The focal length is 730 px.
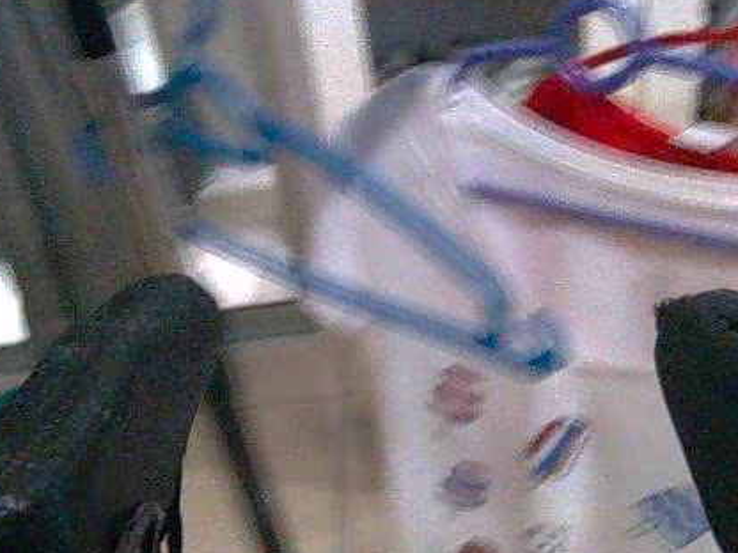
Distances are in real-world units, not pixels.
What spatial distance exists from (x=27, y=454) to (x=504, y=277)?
1.213 ft

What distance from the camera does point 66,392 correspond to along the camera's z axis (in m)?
0.070

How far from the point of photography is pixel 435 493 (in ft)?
1.873

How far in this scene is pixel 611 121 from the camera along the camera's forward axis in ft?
1.341

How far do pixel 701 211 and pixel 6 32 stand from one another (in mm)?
938

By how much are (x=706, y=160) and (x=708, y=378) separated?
331 mm

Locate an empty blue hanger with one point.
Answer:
[334, 192]

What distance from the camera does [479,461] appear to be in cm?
53.1

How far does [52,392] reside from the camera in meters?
0.070

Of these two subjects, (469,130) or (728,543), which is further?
(469,130)

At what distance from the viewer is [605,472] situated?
0.449 m

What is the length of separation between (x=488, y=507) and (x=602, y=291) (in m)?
0.232

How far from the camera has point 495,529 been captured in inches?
21.57

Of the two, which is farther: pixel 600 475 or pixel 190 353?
pixel 600 475

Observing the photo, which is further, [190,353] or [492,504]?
[492,504]

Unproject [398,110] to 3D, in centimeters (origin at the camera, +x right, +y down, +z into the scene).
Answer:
(1.7, -9.3, 40.7)

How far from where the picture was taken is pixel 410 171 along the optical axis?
41.2cm

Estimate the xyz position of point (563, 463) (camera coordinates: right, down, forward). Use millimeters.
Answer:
(125, 120, 464)
